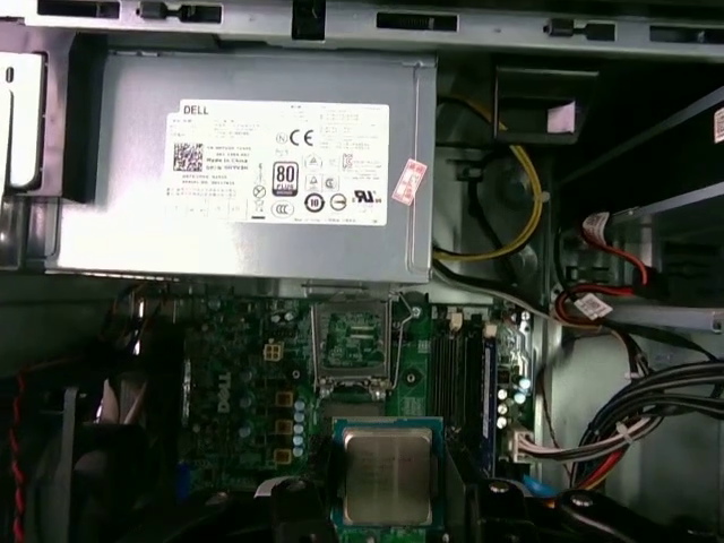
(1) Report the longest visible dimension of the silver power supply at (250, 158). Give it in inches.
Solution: 4.6in
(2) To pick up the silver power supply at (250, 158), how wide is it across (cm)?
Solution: 7.8cm
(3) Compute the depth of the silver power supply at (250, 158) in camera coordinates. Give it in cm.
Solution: 15.5cm
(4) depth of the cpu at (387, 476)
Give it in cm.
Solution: 14.9cm
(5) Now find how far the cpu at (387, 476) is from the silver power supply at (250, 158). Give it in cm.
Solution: 11.8cm
